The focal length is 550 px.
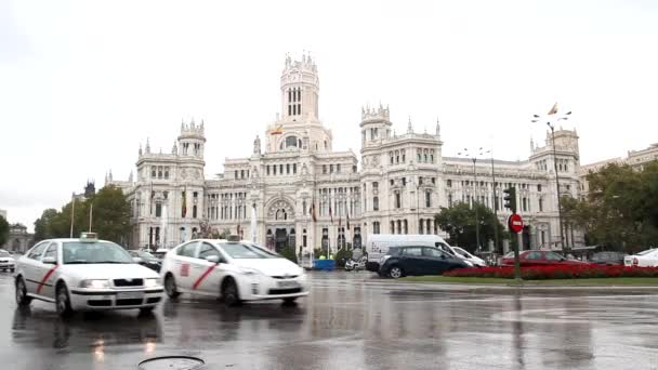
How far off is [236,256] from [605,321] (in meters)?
8.59

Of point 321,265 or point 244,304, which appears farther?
point 321,265

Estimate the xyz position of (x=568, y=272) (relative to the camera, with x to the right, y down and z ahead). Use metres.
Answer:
(10.80, 3.93, 24.92)

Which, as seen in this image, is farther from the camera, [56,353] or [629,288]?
[629,288]

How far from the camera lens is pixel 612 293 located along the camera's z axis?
63.4ft

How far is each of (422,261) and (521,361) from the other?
2219cm

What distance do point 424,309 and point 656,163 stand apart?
51967mm

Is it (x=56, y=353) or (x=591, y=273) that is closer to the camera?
(x=56, y=353)

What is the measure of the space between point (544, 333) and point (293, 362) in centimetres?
474

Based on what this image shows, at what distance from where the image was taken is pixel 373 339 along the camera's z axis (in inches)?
352

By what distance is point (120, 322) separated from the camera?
10859mm

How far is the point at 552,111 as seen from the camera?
54.1 m

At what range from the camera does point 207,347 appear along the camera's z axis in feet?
26.9

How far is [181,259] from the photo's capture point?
52.0ft

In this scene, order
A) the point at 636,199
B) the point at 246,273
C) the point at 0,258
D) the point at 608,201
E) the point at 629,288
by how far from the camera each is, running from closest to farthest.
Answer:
the point at 246,273 → the point at 629,288 → the point at 0,258 → the point at 636,199 → the point at 608,201

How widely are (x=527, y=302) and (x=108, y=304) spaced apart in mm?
11097

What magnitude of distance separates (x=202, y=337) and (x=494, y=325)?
5.41 meters

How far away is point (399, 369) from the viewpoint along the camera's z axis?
262 inches

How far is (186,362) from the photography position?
7.20 metres

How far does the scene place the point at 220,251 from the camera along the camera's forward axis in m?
14.4

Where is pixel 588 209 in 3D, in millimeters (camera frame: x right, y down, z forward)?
(32434, 3047, 69188)

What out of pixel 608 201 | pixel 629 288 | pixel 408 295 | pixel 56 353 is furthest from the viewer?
pixel 608 201

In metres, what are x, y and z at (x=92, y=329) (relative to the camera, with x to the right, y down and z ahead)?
(-4.26, 2.60, 9.97)
